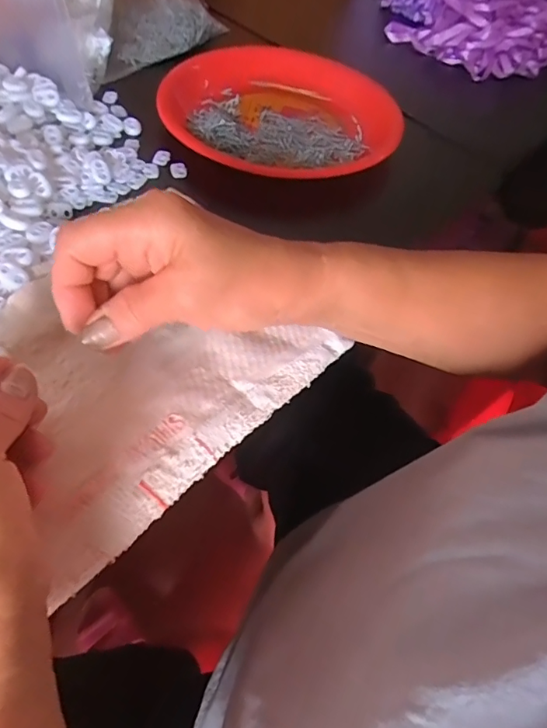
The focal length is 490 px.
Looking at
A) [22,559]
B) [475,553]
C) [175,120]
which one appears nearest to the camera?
[22,559]

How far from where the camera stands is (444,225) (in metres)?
1.198

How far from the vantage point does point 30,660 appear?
184mm

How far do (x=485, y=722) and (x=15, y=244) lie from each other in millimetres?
359

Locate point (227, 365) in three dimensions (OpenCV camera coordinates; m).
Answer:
(-0.029, 0.001, 0.311)

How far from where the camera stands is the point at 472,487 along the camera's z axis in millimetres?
238

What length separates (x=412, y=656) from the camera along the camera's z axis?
18.8 centimetres

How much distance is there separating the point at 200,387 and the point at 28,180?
22.1cm

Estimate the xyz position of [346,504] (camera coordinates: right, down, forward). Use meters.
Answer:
(0.049, 0.096, 0.335)

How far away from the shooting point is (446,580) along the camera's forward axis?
0.207 metres

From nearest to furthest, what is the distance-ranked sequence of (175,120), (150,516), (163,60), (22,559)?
1. (22,559)
2. (150,516)
3. (175,120)
4. (163,60)

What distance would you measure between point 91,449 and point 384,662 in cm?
17.5

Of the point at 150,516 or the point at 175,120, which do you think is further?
the point at 175,120

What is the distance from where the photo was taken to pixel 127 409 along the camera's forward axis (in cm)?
28.5

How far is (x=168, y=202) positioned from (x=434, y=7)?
0.615 m

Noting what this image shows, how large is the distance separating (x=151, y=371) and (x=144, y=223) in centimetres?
10.7

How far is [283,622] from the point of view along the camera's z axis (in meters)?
0.283

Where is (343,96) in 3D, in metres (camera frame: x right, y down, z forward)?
(0.074, -0.285, 0.526)

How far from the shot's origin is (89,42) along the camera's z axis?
1.524 feet

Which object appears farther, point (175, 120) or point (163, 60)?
point (163, 60)

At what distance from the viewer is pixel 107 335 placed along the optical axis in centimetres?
25.2

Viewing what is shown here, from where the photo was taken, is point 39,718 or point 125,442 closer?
point 39,718

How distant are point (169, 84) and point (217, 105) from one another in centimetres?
6.6
